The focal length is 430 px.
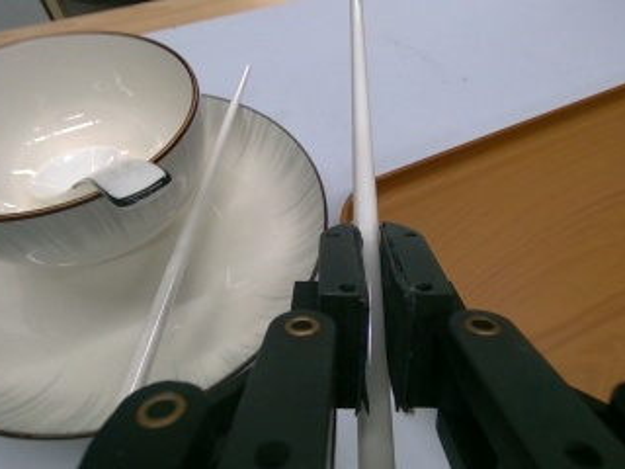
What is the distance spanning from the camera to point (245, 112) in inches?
9.03

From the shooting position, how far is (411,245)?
93 millimetres

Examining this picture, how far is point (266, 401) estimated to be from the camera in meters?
0.055

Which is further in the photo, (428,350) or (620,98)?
(620,98)

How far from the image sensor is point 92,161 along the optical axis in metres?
0.208

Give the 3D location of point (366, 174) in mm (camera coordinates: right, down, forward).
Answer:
(17, -18, 131)

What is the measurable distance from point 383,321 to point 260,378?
4.0 cm

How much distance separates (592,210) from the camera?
0.741ft

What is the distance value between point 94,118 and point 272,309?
128mm

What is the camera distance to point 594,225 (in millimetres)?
220

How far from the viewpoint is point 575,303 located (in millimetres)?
192

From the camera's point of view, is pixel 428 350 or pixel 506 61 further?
pixel 506 61

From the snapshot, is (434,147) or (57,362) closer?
(57,362)

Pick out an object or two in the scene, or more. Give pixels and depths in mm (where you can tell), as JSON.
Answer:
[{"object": "plate", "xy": [282, 184], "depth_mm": 218}, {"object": "chopstick", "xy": [360, 147]}, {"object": "bowl", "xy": [47, 137], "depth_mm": 202}]

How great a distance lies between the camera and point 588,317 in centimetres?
18.8

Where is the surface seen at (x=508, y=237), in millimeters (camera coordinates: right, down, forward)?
(101, 2, 215)

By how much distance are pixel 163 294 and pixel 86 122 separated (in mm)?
93

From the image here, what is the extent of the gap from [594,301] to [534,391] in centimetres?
17.3
